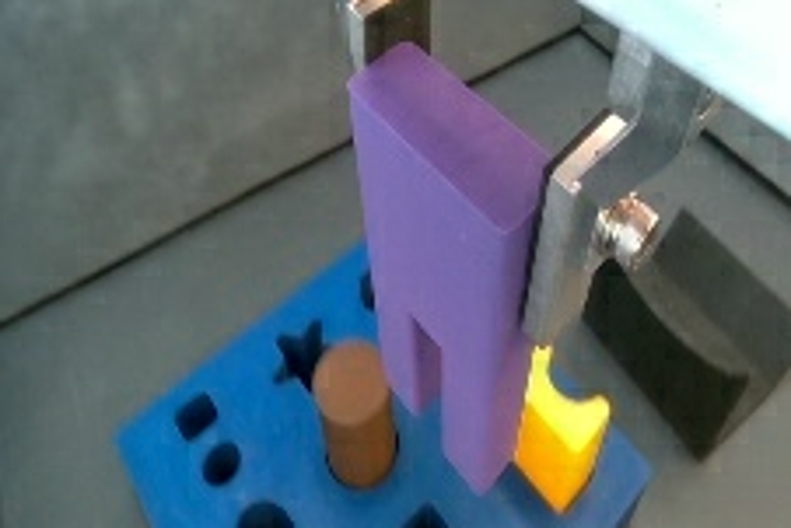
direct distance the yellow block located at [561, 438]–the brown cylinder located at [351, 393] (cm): 11
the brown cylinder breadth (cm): 3
